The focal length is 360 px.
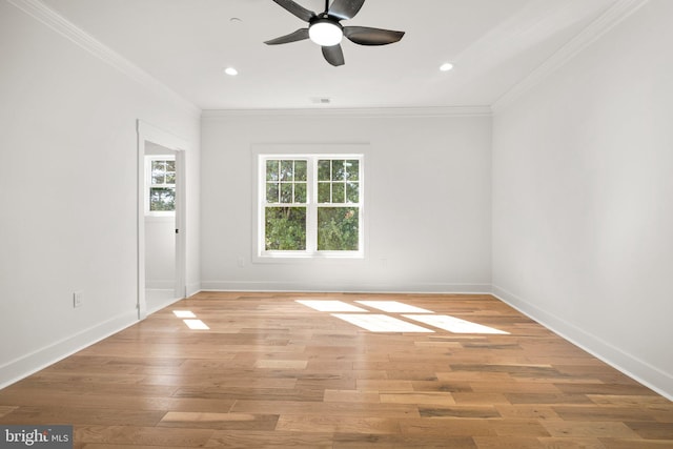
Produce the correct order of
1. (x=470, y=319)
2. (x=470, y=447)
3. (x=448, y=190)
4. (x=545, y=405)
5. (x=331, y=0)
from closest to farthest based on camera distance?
1. (x=470, y=447)
2. (x=545, y=405)
3. (x=331, y=0)
4. (x=470, y=319)
5. (x=448, y=190)

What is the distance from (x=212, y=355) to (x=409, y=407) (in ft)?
5.32

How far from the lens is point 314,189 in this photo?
18.0 feet

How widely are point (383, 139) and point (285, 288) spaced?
2.64 m

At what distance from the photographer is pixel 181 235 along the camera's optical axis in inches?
192

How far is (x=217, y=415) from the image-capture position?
2010mm

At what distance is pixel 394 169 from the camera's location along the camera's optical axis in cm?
527

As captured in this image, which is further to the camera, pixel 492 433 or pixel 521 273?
pixel 521 273

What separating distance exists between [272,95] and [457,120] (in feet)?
8.69

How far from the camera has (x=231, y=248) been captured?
5375 millimetres

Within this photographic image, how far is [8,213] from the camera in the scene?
2.42 m

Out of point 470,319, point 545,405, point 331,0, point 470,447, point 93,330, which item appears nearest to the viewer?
point 470,447

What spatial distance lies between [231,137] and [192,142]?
22.2 inches

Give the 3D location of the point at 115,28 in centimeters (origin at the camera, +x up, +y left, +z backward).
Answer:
(162, 183, -298)

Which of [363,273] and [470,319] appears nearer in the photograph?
[470,319]

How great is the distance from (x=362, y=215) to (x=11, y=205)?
391 centimetres

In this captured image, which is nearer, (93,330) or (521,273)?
(93,330)

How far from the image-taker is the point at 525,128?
4.18m

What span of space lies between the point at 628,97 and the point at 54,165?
433cm

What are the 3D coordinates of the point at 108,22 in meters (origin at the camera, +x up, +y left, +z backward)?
(1.62, 1.82, -2.88)

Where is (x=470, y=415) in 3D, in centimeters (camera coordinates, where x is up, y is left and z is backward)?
(-107, -75, -202)

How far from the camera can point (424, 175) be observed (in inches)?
207

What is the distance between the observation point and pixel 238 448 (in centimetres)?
172
